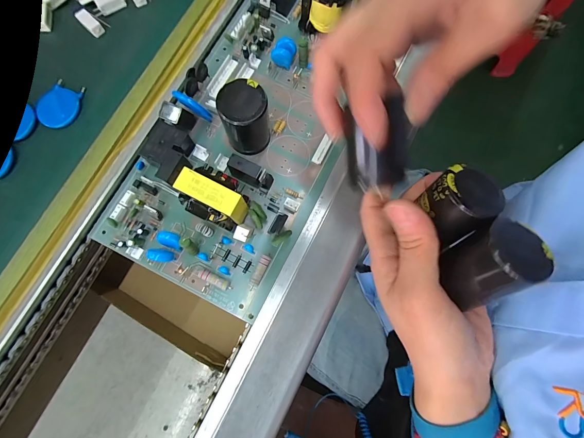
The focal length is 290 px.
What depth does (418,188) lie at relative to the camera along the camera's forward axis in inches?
7.83

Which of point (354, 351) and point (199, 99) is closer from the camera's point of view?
point (199, 99)

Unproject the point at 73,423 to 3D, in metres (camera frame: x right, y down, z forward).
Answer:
(-0.217, 0.204, 0.293)

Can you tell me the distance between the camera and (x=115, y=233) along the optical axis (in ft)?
0.744

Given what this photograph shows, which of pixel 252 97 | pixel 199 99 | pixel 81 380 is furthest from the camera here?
pixel 81 380

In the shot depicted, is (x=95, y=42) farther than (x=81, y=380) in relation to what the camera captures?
No

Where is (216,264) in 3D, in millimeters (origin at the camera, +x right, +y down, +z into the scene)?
(-58, 35, 227)

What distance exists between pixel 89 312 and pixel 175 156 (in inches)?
8.81

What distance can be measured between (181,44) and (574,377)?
34.5 cm

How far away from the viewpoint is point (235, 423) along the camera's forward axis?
0.636ft

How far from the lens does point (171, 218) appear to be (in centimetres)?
23.2

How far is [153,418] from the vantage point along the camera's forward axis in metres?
0.296

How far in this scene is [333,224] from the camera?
0.222 m

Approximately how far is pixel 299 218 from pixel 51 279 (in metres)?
0.193

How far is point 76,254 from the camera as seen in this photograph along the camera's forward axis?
227mm

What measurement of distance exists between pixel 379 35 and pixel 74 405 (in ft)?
1.336

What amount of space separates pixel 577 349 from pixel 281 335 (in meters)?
0.165

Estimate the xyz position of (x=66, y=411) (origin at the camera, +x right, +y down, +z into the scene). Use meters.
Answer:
(-0.226, 0.193, 0.295)

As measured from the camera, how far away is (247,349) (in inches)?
8.28

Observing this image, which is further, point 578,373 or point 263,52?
point 263,52

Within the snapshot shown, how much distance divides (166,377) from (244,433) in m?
0.150

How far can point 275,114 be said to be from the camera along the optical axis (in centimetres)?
25.2

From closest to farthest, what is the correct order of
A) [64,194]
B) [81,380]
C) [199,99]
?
1. [64,194]
2. [199,99]
3. [81,380]
